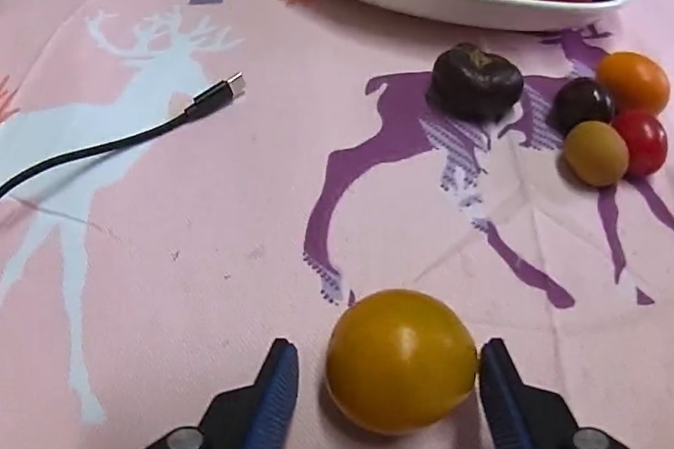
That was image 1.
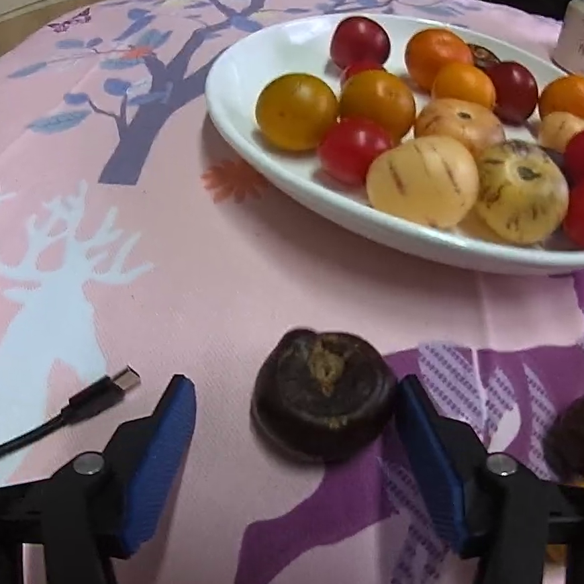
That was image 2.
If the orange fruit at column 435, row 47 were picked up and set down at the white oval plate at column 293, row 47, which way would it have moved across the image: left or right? left
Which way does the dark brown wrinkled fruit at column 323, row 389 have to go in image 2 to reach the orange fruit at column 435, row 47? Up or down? up
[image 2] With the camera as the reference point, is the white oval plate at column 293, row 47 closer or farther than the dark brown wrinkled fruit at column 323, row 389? farther
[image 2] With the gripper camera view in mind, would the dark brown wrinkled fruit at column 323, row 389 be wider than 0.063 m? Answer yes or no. no
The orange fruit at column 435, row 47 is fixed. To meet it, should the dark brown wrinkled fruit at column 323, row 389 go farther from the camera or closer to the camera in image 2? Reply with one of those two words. farther
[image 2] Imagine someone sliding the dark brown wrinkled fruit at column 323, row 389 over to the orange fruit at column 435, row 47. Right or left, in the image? right
